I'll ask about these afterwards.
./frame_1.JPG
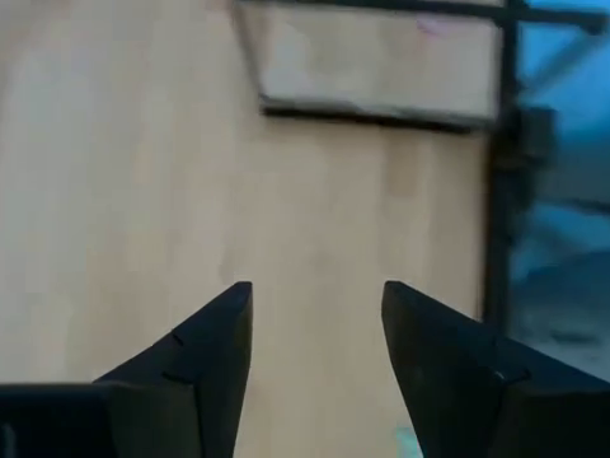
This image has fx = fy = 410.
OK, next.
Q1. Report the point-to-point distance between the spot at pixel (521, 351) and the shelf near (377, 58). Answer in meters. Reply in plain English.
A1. About 0.334m apart.

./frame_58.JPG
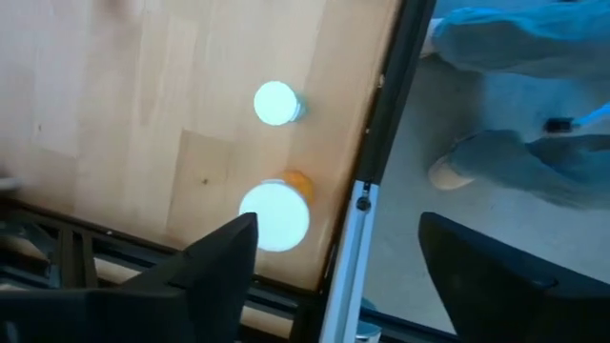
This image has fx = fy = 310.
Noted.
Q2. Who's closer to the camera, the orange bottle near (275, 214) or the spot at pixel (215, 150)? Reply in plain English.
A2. Going with the orange bottle near (275, 214).

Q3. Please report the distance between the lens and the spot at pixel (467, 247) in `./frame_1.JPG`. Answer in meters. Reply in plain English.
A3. Approximately 0.391m.

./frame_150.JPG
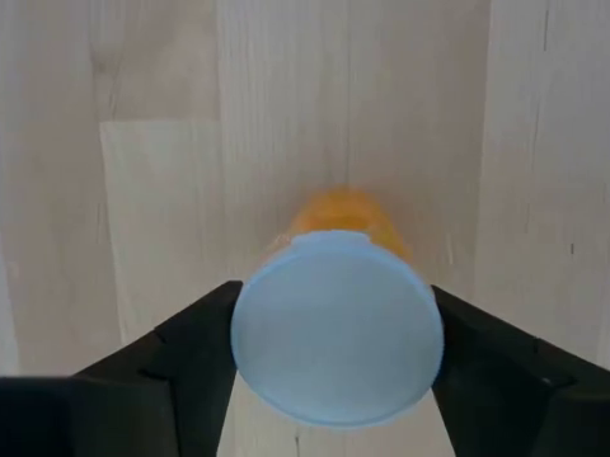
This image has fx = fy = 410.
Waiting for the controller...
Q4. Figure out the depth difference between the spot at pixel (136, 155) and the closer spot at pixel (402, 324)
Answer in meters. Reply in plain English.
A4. 0.071m.

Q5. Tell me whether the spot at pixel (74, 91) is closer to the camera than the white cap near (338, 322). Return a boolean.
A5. False

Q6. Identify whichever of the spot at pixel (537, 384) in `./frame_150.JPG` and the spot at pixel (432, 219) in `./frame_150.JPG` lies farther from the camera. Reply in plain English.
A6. It's the spot at pixel (432, 219) in `./frame_150.JPG`.

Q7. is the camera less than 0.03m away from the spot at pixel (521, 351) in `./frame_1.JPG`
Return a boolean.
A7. False

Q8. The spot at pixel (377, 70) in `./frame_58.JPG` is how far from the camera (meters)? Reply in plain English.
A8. Roughly 0.235m.

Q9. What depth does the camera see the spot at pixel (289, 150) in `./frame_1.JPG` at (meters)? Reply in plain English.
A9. It's 0.394m away.

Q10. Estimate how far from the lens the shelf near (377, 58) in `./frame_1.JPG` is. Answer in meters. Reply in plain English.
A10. It's roughly 0.359m from the lens.

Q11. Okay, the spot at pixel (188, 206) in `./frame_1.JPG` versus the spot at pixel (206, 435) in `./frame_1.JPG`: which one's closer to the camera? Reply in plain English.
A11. That's the spot at pixel (206, 435) in `./frame_1.JPG`.

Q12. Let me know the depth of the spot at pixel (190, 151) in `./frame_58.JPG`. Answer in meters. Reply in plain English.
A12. Looks like 0.264m.

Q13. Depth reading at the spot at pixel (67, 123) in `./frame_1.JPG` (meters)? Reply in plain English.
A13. Depth: 0.391m.

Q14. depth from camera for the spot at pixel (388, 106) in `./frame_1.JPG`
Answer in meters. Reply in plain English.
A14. I'd estimate 0.355m.

